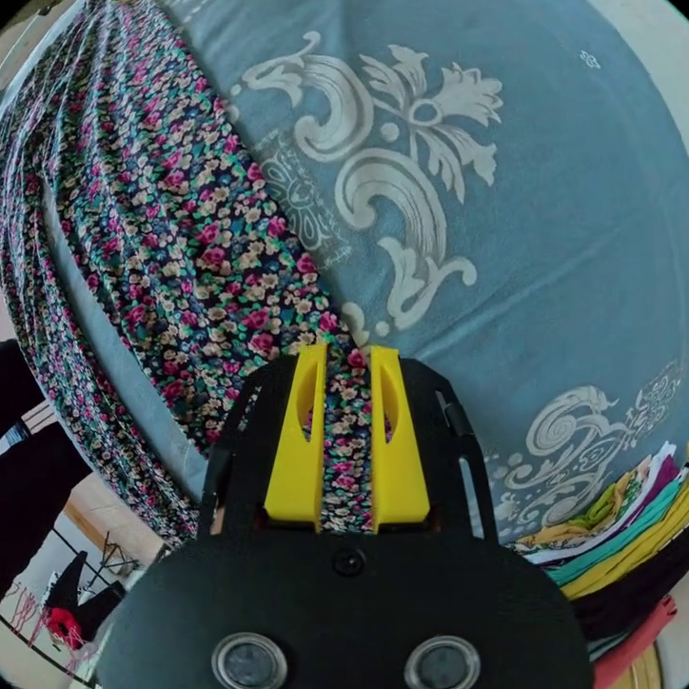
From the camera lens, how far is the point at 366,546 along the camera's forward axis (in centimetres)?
4.5

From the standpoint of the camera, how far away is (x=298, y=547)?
0.146ft

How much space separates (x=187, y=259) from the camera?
0.513 feet

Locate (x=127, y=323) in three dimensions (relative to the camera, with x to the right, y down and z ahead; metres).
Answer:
(-0.170, -0.019, 0.168)

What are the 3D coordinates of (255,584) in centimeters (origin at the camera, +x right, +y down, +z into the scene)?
(-1.7, 4.6, 3.7)

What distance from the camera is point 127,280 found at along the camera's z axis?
166 mm

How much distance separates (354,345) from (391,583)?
14.2cm

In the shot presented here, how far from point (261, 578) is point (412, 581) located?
1.17 inches

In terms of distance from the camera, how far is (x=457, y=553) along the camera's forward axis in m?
0.042

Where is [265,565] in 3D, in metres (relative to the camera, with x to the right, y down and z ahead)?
(-0.016, 0.044, 0.040)

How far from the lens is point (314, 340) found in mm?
177

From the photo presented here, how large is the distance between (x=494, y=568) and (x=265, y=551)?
49 millimetres

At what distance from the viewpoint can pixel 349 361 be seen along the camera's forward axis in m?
0.176

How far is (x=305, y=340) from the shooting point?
17.7 cm

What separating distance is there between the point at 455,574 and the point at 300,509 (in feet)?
0.127

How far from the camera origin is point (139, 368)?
0.201 metres
